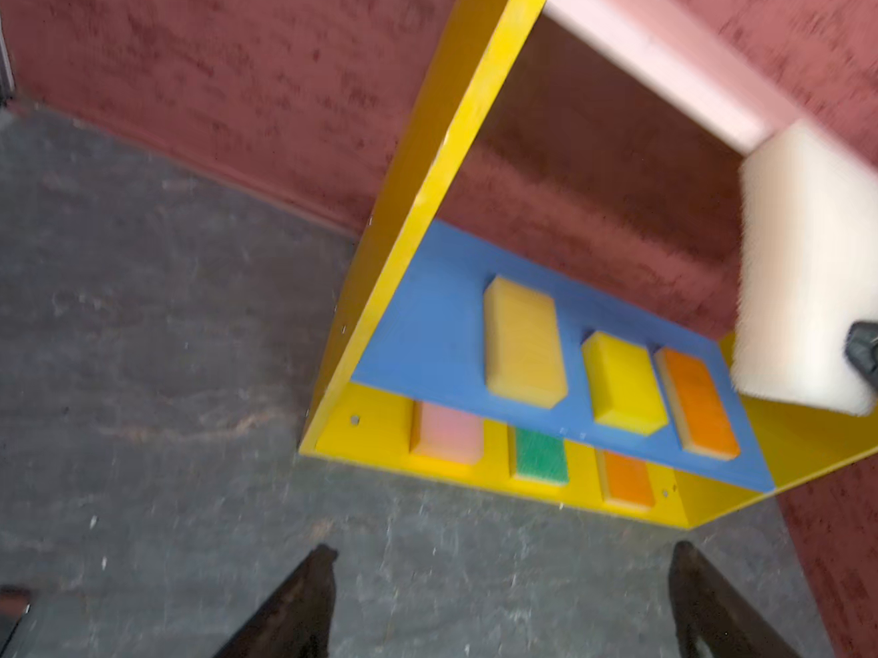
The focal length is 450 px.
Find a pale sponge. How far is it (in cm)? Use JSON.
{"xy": [820, 219], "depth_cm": 19.0}
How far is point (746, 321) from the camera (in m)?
0.20
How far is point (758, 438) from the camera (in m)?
0.56
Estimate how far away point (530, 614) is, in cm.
44.2
